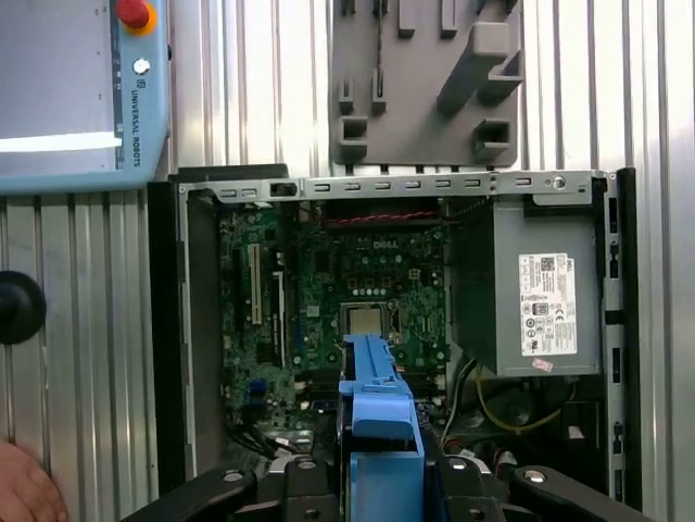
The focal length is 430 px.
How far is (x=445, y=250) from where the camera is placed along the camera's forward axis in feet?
1.554

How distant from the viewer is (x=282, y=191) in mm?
312

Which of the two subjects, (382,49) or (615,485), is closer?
(615,485)

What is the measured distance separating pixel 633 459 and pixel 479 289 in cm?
16.7

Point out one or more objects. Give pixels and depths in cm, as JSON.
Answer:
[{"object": "grey power supply box", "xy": [542, 294], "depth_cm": 32.7}, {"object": "disk", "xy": [379, 419], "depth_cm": 12.6}, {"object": "motherboard", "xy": [359, 294], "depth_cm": 46.7}, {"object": "teach pendant", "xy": [64, 94], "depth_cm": 45.1}]

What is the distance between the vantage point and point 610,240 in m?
0.316

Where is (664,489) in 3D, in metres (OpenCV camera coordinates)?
(0.362, 0.253, 0.484)

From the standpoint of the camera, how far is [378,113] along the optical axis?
475mm

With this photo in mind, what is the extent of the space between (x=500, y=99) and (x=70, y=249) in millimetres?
516

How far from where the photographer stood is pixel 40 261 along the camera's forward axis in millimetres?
491

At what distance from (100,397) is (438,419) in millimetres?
384

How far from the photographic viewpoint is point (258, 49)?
480mm

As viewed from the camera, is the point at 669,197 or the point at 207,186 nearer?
the point at 207,186

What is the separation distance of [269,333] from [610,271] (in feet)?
1.070

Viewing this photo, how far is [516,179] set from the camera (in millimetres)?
313

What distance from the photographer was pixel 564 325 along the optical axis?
0.326 meters

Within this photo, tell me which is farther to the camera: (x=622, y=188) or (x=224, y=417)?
(x=224, y=417)

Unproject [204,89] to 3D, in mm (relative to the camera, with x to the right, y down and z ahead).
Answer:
(-159, -199, 481)
